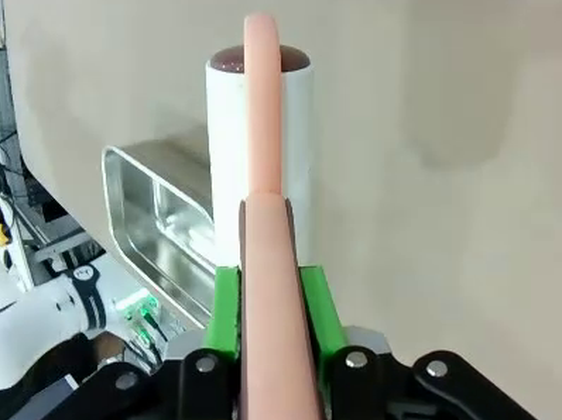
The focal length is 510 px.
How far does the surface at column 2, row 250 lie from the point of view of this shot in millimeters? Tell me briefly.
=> About 1962 millimeters from the camera.
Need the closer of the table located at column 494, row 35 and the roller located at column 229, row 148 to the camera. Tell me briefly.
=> The roller is nearer the lens.
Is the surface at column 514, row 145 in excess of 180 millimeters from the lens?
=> Yep
